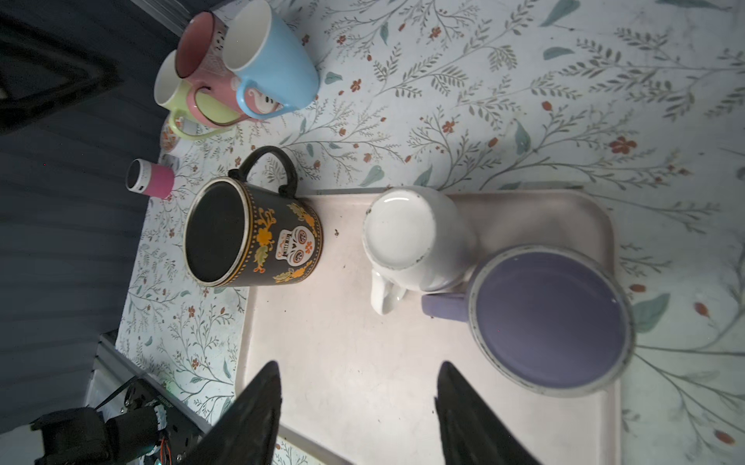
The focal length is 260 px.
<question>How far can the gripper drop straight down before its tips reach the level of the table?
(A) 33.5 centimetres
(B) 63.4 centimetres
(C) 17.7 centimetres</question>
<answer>C</answer>
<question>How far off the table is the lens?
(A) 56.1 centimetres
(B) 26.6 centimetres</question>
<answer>B</answer>
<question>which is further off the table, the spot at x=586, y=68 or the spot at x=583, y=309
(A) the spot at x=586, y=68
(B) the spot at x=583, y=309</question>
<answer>B</answer>
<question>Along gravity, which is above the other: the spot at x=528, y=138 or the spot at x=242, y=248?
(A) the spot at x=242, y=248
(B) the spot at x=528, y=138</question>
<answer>A</answer>
